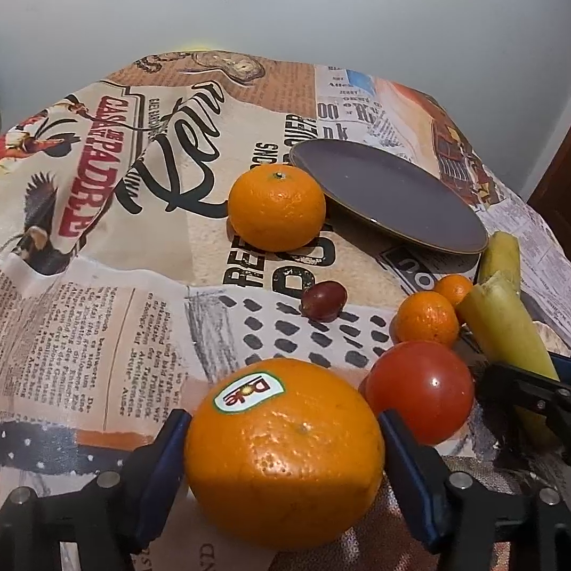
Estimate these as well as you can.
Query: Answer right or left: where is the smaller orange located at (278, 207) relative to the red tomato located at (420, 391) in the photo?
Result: left
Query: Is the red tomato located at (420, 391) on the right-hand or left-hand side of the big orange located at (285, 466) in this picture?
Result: right
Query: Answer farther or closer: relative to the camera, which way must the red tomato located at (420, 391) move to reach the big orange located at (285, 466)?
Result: closer
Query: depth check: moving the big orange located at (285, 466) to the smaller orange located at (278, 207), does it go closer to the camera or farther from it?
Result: farther
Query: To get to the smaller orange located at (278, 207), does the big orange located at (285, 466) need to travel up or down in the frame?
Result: up
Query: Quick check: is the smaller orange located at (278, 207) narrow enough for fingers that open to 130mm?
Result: yes
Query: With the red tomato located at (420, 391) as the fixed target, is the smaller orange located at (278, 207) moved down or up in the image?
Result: down
